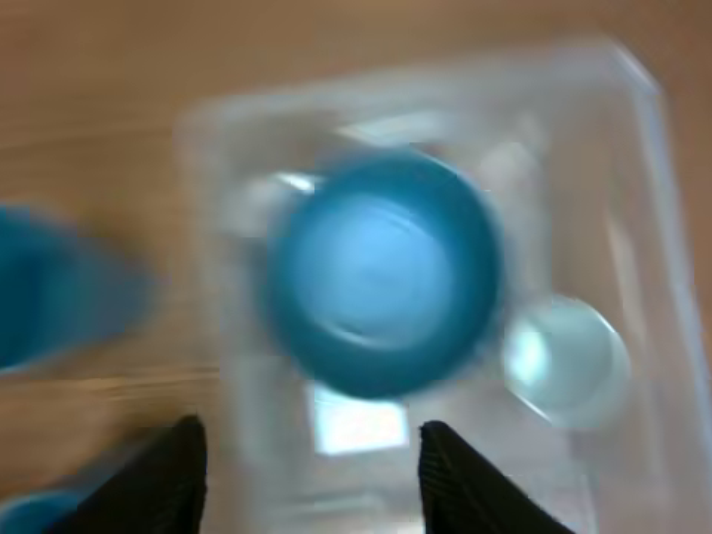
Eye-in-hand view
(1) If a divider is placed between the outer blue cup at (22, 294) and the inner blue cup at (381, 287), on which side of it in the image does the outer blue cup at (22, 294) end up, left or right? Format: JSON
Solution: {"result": "left"}
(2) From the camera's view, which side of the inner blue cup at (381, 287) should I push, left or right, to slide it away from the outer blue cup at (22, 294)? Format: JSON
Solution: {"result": "left"}
